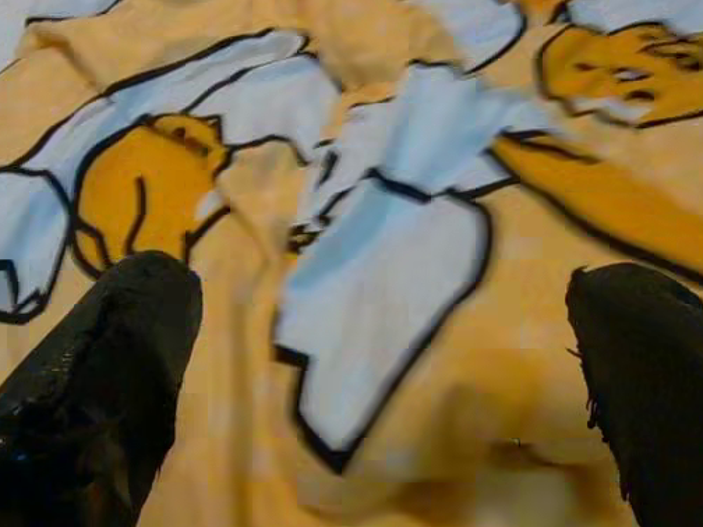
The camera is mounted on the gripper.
Farther one, the surface at (391, 495) or the blanket near (370, 181)?
That would be the blanket near (370, 181).
Depth reading at the surface at (267, 167)? No need to be exact.
I'd say 284 millimeters.
